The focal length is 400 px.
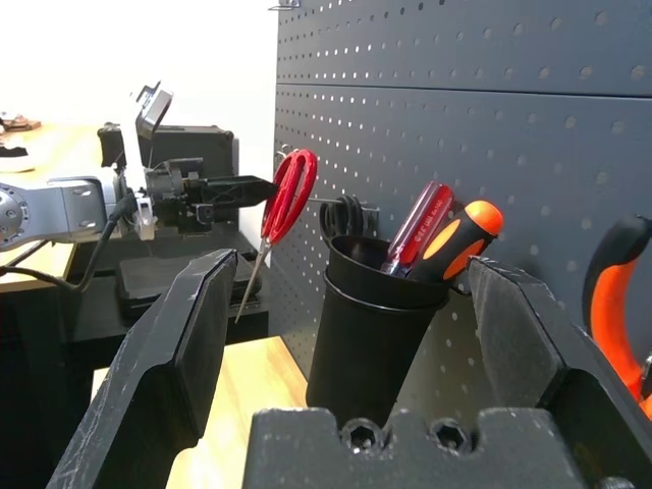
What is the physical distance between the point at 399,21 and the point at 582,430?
0.348 m

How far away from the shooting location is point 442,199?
0.281m

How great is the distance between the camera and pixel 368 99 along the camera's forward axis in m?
0.393

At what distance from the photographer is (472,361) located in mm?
294

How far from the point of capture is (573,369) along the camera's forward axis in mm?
78

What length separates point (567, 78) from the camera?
0.709 feet

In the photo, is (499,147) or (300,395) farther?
(300,395)

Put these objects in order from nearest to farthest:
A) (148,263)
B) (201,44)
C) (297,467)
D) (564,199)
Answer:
1. (297,467)
2. (564,199)
3. (148,263)
4. (201,44)

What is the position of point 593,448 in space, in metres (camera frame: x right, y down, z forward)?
(0.049, 0.038, 0.072)

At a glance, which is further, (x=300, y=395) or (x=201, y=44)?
(x=201, y=44)

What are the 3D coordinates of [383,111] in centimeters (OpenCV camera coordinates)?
(5.9, -11.9, 37.2)

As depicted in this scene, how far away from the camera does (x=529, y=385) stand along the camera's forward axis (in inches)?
3.47

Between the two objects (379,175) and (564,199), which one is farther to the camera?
(379,175)

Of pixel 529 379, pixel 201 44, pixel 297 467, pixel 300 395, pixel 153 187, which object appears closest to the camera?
pixel 297 467

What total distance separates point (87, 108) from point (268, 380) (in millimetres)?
2016

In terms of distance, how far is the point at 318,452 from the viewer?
0.056 meters

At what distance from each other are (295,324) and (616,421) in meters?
0.576

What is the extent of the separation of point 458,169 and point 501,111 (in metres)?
0.049

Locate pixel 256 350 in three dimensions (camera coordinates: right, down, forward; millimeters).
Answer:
(-105, 183, 669)

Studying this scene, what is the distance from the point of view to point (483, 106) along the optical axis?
267mm

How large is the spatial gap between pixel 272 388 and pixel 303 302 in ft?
0.438

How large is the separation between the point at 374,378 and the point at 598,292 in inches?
5.39

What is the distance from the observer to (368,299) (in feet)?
0.769
